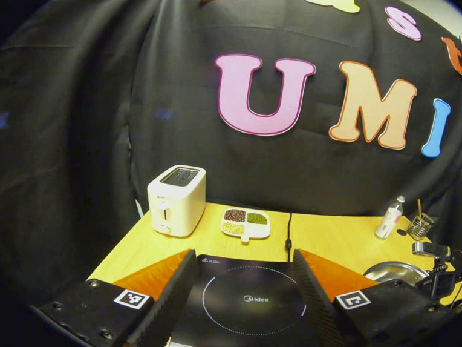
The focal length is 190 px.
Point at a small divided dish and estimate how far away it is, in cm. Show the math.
Location: (244, 222)
Endpoints: (221, 221), (270, 229)
Span in the image = √((270 − 221)² + (229 − 221)²) = 50 px
Actual span ≈ 15.7 cm
Depth = focal length × actual span ÷ span in the image = 190 × 15.7 ÷ 50 = 59.7 cm
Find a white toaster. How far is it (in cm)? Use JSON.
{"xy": [176, 187], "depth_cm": 49.4}
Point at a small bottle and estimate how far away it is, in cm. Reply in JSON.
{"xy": [394, 211], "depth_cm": 50.2}
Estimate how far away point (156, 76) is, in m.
0.590
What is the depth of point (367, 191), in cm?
65.3
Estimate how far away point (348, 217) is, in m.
0.701
